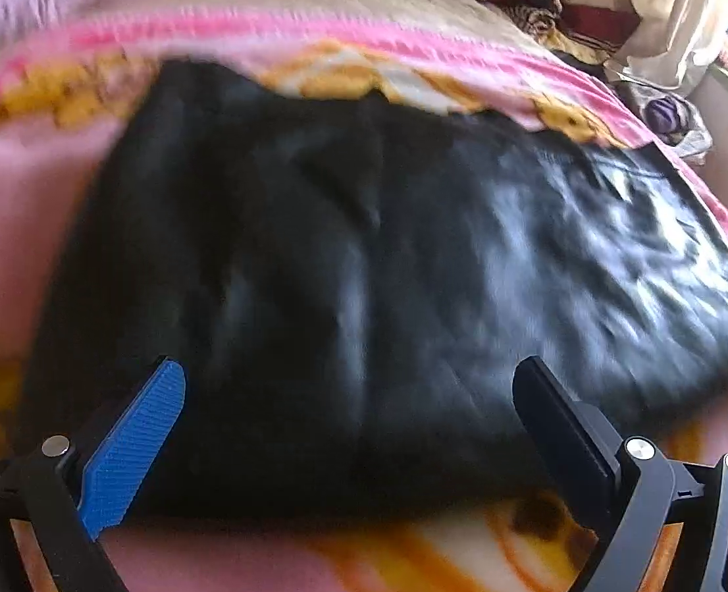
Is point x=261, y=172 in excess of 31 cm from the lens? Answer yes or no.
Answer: no
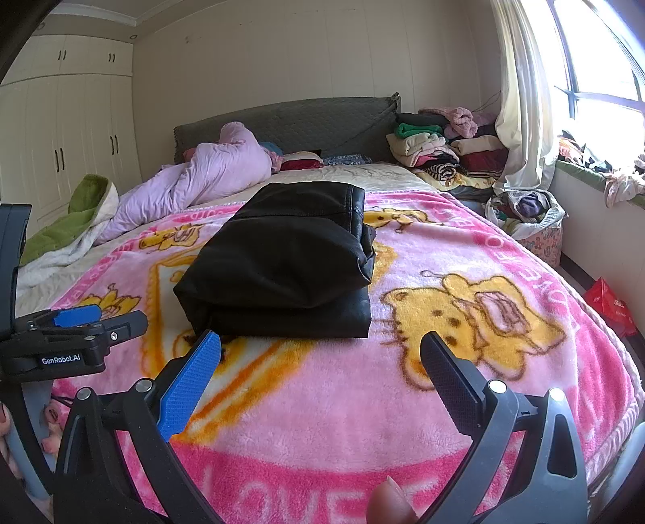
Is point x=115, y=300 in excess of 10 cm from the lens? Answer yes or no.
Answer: yes
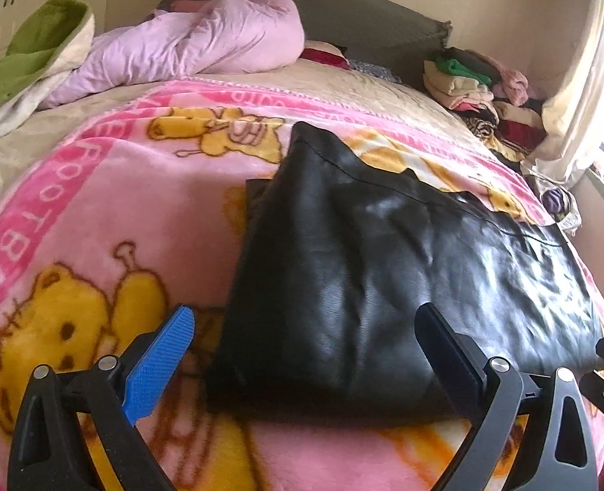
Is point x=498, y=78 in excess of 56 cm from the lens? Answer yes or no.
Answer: yes
